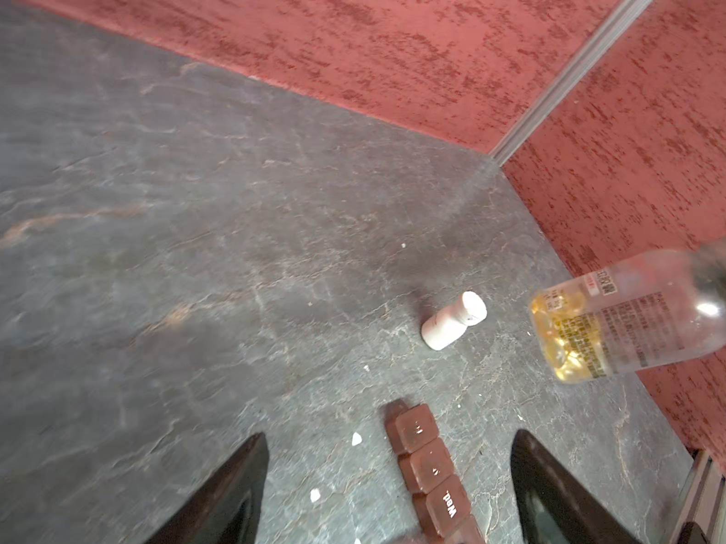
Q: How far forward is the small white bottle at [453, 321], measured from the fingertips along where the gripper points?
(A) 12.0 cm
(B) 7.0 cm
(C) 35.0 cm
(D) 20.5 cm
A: D
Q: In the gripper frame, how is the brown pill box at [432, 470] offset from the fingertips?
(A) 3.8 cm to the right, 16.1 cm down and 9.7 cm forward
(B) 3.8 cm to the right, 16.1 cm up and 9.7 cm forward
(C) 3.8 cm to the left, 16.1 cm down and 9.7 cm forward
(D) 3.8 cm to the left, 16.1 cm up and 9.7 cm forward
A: A
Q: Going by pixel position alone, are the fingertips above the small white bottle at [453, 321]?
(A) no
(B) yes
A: A
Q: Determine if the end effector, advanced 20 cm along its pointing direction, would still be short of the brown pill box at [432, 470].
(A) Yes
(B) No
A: B
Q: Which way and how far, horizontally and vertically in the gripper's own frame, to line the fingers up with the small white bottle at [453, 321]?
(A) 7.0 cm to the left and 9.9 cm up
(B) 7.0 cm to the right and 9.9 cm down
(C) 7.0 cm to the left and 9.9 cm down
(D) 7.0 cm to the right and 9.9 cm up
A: B
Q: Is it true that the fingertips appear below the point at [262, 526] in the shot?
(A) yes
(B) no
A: B
